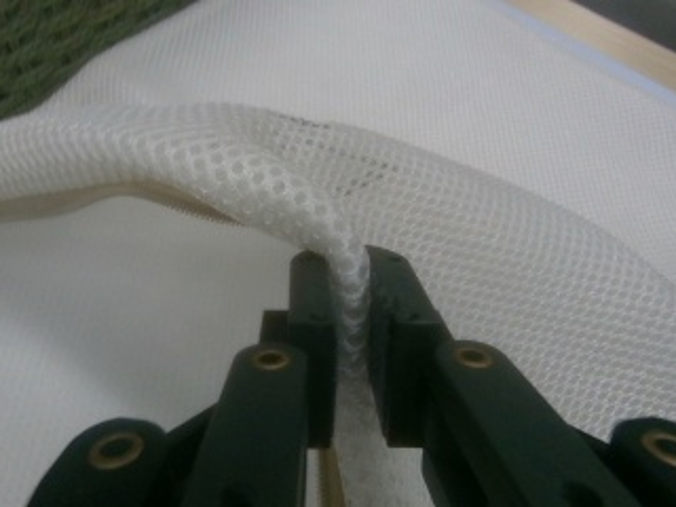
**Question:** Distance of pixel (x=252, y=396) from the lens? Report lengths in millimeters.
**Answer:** 61 mm

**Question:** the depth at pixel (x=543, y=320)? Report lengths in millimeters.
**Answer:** 143 mm

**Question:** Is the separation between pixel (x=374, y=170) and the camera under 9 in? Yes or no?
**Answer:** Yes

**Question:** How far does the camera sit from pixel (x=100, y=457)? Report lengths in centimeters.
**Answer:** 5.2 cm

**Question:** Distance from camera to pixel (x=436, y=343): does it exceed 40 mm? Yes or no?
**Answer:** Yes

